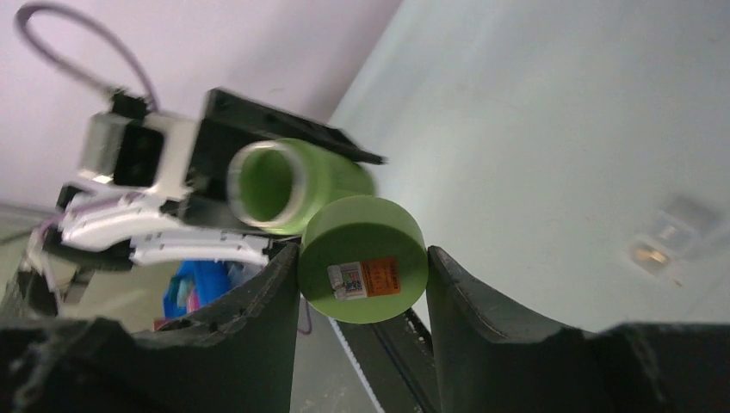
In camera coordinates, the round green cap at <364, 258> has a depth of 128 mm.
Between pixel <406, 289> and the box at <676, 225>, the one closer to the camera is pixel <406, 289>.
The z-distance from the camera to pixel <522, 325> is 68 mm.
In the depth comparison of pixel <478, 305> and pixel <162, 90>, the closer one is pixel <478, 305>.
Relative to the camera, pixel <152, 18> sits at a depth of 601 mm.
